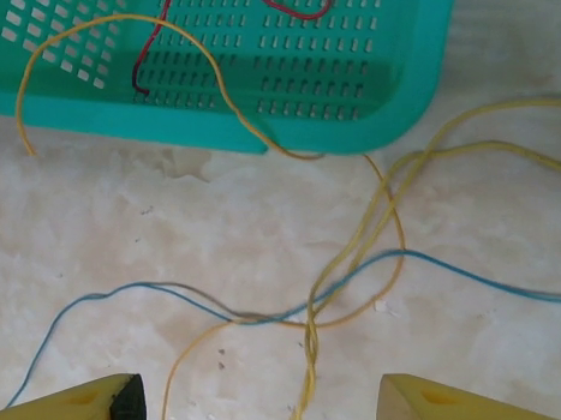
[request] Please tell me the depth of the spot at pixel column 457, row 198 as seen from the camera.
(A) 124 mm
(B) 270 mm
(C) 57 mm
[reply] (B)
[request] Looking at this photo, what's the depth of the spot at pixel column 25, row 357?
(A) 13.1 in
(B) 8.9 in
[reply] (A)
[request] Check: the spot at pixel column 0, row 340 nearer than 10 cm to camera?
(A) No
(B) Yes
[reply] (A)
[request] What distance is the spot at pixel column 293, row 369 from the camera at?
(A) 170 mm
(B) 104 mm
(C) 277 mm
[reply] (C)
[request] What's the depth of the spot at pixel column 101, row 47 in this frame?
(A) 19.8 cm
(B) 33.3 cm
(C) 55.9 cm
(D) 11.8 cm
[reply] (B)
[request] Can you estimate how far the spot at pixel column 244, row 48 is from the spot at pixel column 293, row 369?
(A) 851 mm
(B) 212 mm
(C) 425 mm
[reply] (B)
